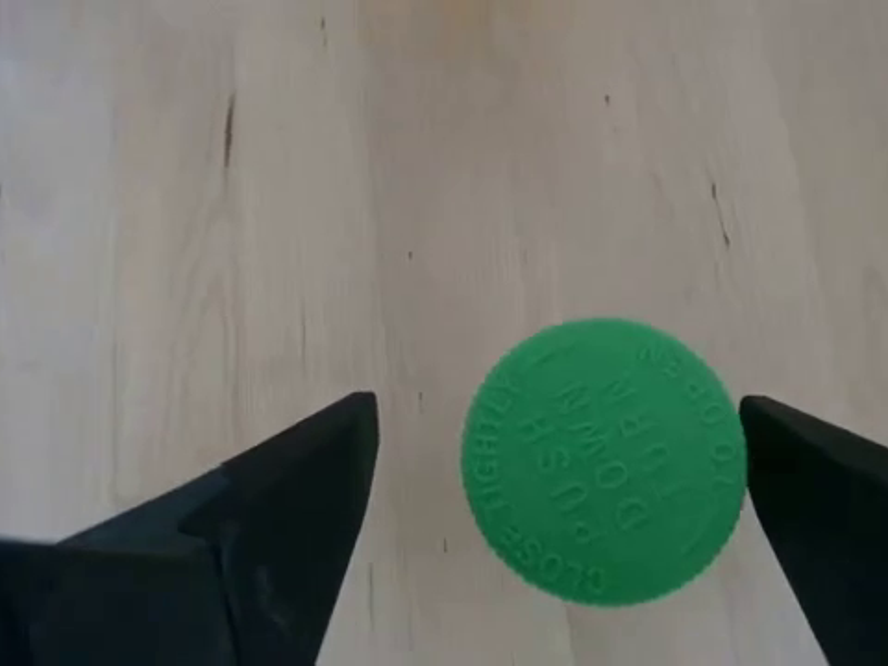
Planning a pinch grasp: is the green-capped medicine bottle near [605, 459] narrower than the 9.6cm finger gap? Yes.
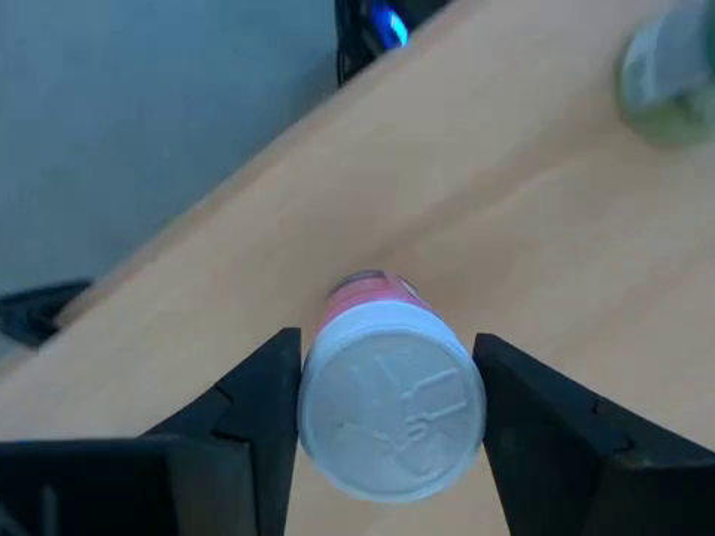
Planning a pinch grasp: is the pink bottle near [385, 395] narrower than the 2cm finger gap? No.
